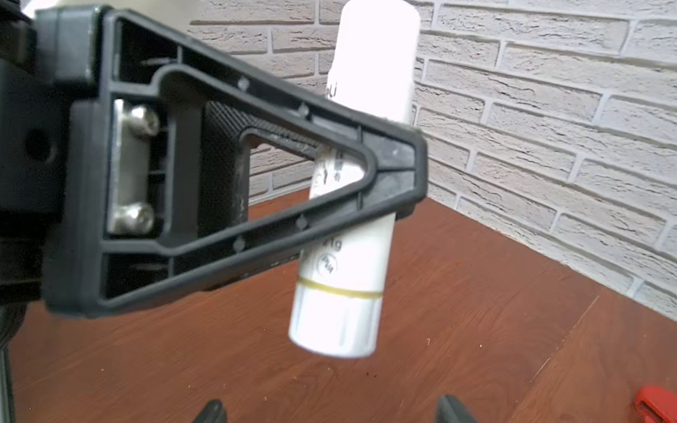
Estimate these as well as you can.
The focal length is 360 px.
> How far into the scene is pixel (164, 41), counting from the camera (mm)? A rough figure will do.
82 millimeters.
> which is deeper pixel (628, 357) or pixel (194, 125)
Pixel (628, 357).
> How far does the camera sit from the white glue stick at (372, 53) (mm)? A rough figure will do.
95 millimeters.
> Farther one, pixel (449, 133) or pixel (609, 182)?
Pixel (449, 133).
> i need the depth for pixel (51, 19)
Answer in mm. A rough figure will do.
79 millimeters.
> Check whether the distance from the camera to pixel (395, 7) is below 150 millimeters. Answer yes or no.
Yes.
